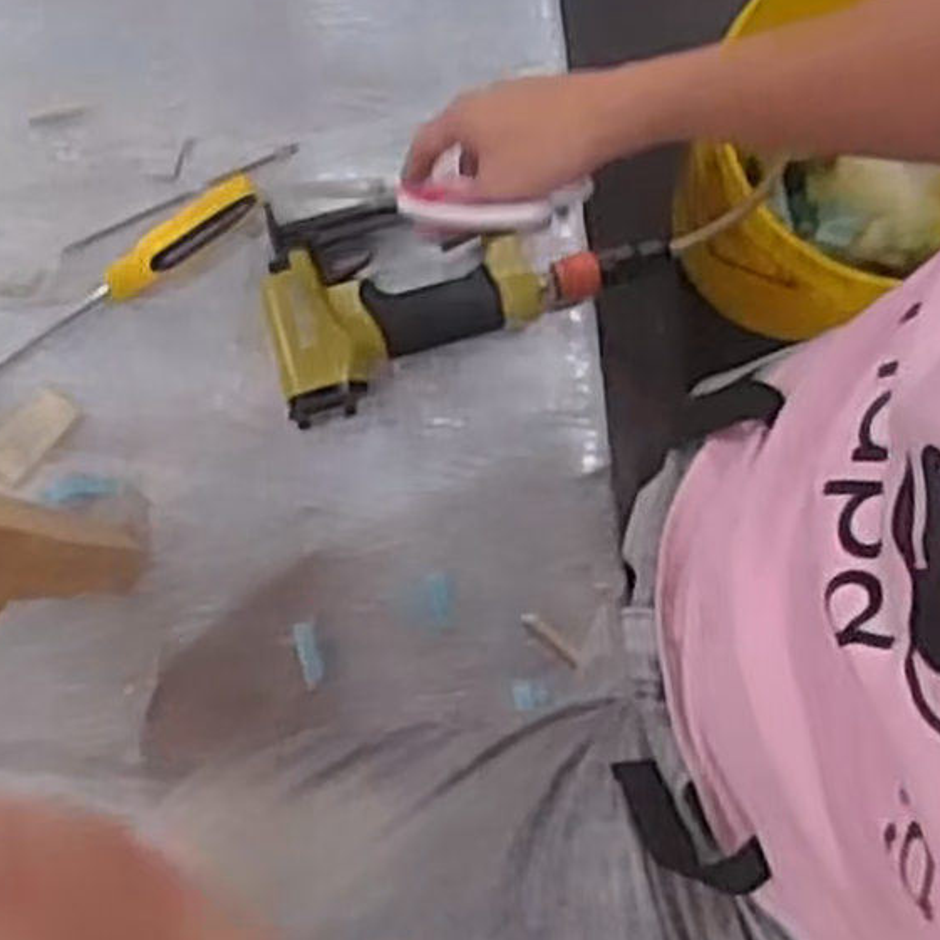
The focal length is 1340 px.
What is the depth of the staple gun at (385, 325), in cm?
84.1
